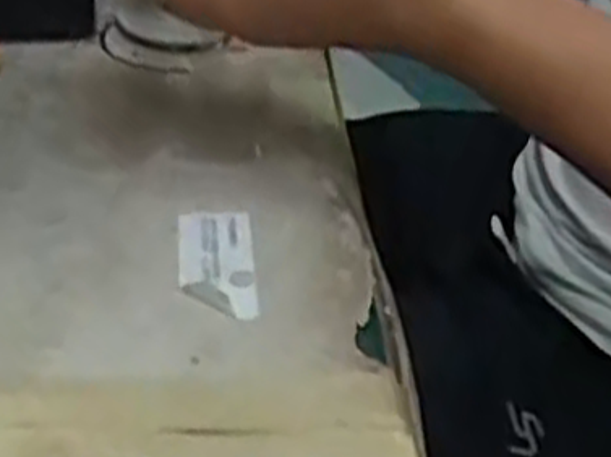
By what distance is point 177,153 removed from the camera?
1.762 feet

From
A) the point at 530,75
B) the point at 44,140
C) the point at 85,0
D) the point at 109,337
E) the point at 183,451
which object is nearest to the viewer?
the point at 183,451

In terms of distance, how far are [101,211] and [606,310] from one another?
30.0cm

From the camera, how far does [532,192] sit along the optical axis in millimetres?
743

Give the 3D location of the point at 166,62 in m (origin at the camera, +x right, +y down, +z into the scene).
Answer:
(-0.072, -0.085, 0.597)

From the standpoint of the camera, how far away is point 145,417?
381mm

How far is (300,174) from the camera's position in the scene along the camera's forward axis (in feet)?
1.733

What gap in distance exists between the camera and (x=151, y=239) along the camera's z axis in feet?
1.539

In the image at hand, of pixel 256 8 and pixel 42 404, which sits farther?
pixel 256 8

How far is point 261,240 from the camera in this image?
47.5cm

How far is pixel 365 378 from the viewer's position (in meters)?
0.404

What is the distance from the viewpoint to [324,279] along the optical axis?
0.454m

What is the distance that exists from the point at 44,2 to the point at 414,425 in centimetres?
35.9

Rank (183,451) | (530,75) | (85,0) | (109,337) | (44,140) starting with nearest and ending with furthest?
(183,451) < (109,337) < (530,75) < (44,140) < (85,0)

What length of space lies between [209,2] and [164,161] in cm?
7.7

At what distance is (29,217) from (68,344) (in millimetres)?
83

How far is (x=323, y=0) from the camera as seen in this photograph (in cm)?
47.3

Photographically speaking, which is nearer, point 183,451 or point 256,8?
point 183,451

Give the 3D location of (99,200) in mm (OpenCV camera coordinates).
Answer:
(-87, -12, 488)

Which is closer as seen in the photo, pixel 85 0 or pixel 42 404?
pixel 42 404

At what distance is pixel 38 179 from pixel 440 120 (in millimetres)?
393

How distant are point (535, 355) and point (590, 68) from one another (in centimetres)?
27.4

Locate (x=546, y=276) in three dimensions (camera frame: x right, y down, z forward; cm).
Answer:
(14.2, 2.8, 68.7)
